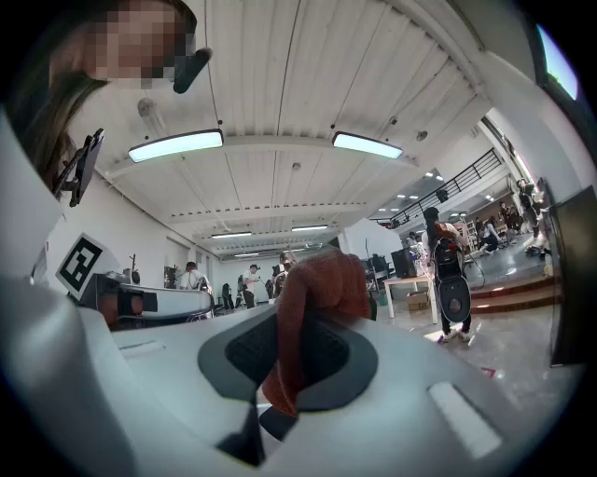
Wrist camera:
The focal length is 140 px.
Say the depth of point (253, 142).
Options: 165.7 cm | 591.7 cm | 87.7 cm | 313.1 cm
165.7 cm
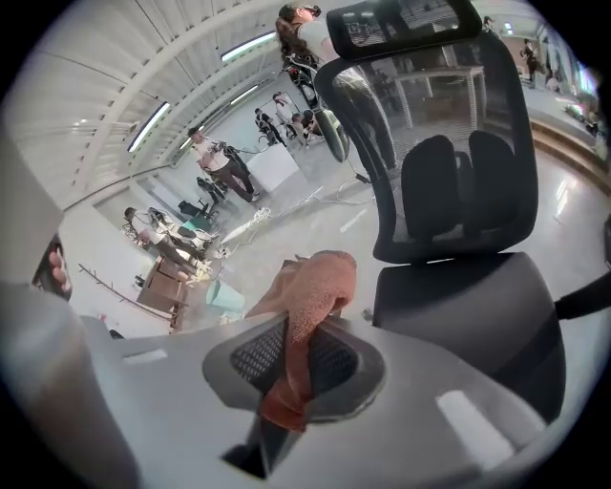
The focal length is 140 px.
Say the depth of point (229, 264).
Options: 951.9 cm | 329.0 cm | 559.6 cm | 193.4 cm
193.4 cm
